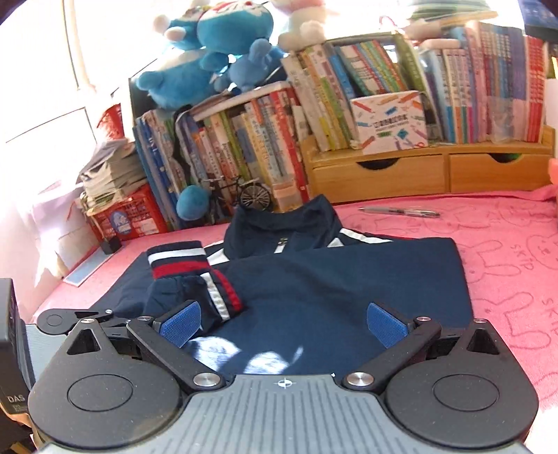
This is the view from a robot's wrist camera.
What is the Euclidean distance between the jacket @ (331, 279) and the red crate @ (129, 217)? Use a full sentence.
The actual distance between the jacket @ (331, 279) and the red crate @ (129, 217) is close to 0.600m.

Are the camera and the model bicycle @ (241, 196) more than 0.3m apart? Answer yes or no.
yes

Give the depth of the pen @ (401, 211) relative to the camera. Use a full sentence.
The distance from the camera to the pen @ (401, 211) comes out to 0.387m.

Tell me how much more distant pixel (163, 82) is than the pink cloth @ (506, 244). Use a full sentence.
The depth gap between the pink cloth @ (506, 244) and the farther pixel (163, 82) is 0.170m.

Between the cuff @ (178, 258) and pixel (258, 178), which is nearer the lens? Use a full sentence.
Weighing pixel (258, 178) against the cuff @ (178, 258) for camera distance, the nearer is the cuff @ (178, 258).

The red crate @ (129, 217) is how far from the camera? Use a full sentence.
The red crate @ (129, 217) lies at roughly 0.626m from the camera.

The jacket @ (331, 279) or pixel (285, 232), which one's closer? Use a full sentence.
Pixel (285, 232) and the jacket @ (331, 279) differ in depth, and the closer of them is the jacket @ (331, 279).

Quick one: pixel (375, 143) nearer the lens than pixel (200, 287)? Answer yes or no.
no

